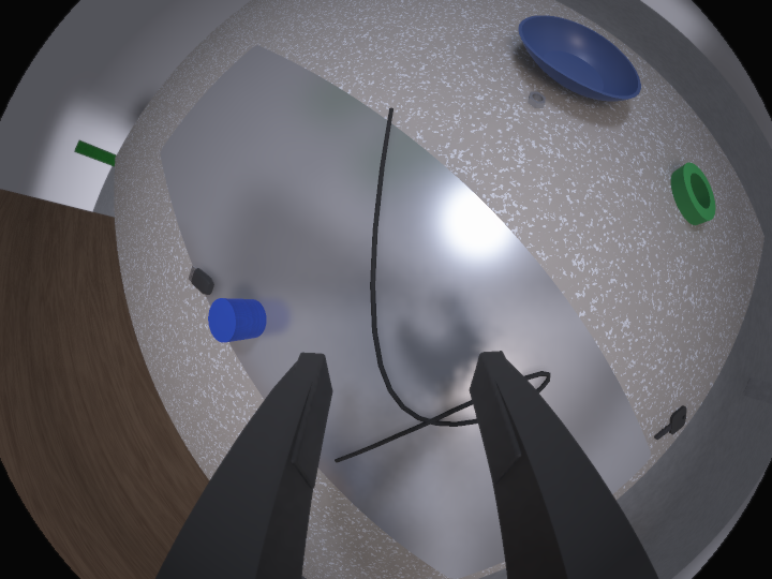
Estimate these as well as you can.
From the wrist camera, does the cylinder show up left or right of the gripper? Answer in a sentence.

From the hand's current position, the cylinder is to the left.

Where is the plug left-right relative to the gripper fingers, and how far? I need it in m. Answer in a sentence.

The side offset from the fingertips to the plug works out to 0.171 metres left.

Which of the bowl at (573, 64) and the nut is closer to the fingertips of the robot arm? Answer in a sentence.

Between the bowl and the nut, the end effector is closest to the nut.

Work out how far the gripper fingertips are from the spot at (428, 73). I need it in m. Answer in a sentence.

The Euclidean distance from the gripper fingertips to the spot at (428, 73) is 0.227 metres.

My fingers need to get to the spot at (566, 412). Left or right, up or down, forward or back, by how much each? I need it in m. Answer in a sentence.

The TCP reaches the spot at (566, 412) after a tool-frame translation of 0.114 metres right, 0.071 metres down and 0.020 metres forward.

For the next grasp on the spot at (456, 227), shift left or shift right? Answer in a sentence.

To bring the tool in line with the spot at (456, 227), nudge it right.

